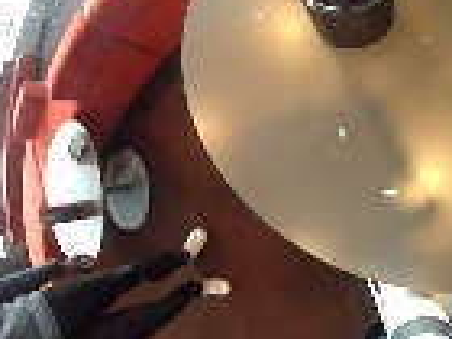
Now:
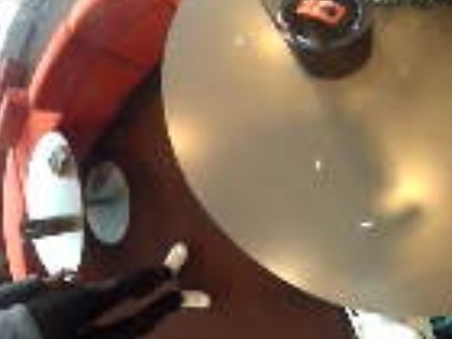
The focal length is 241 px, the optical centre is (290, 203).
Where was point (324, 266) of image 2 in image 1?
[349, 240]
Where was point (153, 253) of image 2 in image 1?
[172, 237]
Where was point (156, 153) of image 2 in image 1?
[176, 138]
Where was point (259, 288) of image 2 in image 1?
[281, 271]
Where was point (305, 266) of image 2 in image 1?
[330, 240]
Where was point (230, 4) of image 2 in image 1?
out of view
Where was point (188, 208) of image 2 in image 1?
[209, 190]
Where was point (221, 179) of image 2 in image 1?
[243, 153]
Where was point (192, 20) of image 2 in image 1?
[210, 1]
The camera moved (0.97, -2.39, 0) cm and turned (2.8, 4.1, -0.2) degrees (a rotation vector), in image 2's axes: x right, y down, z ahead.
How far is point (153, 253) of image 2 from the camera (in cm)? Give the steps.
Same point in image 1: (172, 237)
Lens distortion: too large to triangulate
Depth by eye ≈ 142.0 cm
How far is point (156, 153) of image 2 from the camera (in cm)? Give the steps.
Same point in image 1: (176, 138)
Lens distortion: too large to triangulate
Depth by eye ≈ 135.4 cm
